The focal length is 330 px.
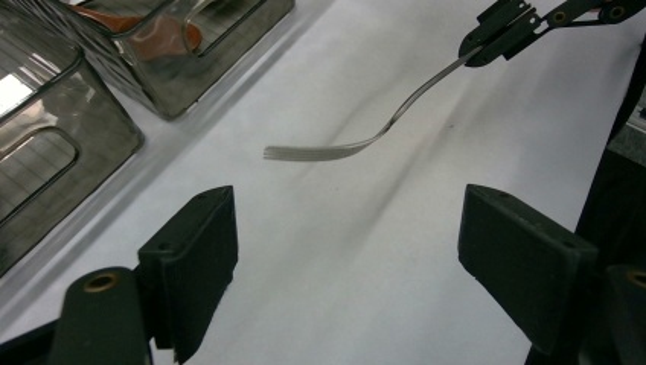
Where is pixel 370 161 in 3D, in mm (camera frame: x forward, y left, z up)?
(225, -34, 14)

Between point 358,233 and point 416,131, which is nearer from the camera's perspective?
point 358,233

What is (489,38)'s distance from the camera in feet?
0.61

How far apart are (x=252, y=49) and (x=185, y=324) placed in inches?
9.11

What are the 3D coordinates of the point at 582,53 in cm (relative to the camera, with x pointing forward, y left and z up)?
(27.7, -22.2, 10.9)

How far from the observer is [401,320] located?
18.7cm

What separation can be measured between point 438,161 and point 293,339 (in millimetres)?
147

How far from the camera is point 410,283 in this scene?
0.639ft

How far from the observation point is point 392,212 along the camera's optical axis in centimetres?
21.2

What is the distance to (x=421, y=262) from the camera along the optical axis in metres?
0.20

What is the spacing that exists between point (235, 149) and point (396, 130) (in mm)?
114

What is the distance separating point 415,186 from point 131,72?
18.4 cm

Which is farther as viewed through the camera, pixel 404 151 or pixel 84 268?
pixel 404 151

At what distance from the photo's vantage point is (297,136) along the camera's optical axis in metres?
0.23

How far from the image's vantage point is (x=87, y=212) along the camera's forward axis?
200mm

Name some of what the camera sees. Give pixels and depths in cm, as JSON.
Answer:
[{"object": "fork", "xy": [323, 154], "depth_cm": 22.5}]

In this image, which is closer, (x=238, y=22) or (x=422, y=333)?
(x=422, y=333)

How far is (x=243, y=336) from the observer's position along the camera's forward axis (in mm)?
179
